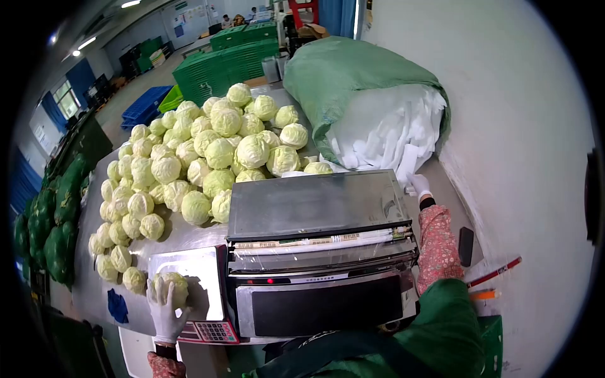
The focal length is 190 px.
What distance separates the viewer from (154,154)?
60.3 cm

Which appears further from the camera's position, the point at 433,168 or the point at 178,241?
the point at 433,168

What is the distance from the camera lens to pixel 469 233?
1.849ft

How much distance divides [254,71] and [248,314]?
2059mm

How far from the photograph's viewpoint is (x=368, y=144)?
0.613 m

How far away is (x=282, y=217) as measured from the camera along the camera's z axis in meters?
0.481

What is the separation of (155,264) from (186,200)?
255mm

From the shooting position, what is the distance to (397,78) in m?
0.468

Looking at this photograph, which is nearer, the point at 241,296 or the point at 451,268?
the point at 451,268

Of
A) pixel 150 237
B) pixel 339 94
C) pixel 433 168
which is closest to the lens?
pixel 339 94

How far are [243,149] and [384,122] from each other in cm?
48.6

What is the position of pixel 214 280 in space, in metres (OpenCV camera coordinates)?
(-0.254, 0.233, 0.458)

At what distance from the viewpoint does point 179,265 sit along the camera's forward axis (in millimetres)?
472

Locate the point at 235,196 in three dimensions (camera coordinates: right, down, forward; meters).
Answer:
(-0.197, -0.003, 0.516)

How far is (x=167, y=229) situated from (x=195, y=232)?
0.520 feet

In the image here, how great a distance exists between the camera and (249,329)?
0.406m

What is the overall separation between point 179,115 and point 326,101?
0.705 m

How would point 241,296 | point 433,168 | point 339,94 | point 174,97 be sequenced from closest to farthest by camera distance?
1. point 241,296
2. point 339,94
3. point 433,168
4. point 174,97

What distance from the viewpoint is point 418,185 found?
50.9 cm

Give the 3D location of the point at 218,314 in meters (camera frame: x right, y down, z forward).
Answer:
(-0.235, 0.317, 0.411)

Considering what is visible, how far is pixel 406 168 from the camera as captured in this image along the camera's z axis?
25.08 inches

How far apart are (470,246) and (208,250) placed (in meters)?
0.945
